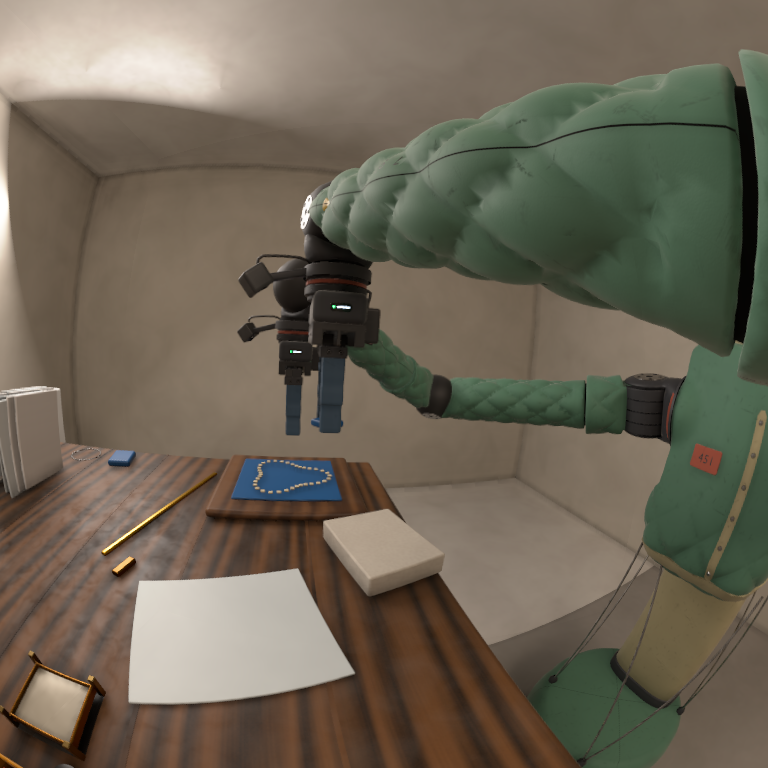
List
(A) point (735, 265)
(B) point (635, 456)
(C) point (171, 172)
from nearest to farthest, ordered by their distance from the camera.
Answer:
(A) point (735, 265) < (B) point (635, 456) < (C) point (171, 172)

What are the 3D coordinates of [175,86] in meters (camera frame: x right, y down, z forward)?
(-1.032, -1.473, 0.934)

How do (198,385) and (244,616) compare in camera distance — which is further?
(198,385)

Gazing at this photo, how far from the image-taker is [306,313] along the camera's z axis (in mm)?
473

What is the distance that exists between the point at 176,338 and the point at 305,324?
6.618ft

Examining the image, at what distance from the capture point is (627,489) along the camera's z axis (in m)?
1.65

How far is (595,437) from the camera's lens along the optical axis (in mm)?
1976

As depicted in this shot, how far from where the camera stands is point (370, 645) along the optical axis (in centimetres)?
32.3

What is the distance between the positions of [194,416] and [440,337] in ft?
6.22

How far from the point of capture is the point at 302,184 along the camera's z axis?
2048mm

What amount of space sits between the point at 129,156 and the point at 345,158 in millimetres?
1583

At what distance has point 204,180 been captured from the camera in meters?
1.85

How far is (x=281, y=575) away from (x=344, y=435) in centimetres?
194.7

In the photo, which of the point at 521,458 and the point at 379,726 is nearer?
the point at 379,726

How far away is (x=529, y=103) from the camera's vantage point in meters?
0.07

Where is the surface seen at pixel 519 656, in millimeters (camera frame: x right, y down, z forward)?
(524, 1053, 905)

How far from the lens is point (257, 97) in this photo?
1172 millimetres

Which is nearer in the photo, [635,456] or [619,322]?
[635,456]

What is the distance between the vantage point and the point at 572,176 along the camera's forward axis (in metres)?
0.07

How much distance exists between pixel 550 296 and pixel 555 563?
203.2cm

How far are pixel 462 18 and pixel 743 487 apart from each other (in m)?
1.58

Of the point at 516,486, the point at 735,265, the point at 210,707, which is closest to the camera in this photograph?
the point at 735,265

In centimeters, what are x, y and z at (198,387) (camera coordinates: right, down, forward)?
(-128.8, 2.4, 206.6)
